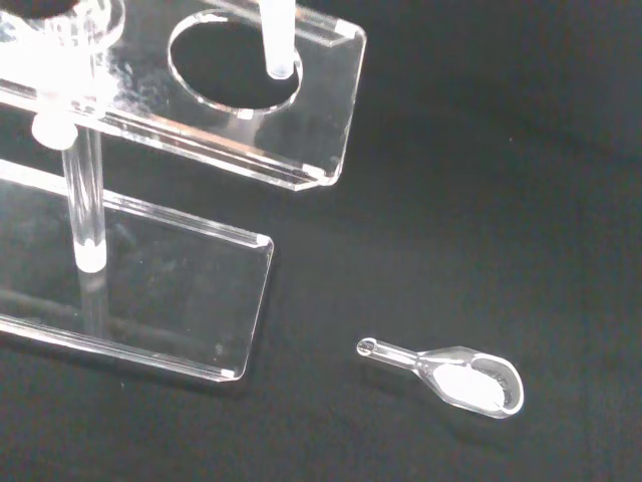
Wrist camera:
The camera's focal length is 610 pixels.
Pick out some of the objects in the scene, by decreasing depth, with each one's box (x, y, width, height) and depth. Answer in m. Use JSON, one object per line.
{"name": "clear glass scoop", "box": [356, 337, 168, 82], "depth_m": 0.375}
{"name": "clear acrylic rack", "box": [0, 0, 365, 382], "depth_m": 0.341}

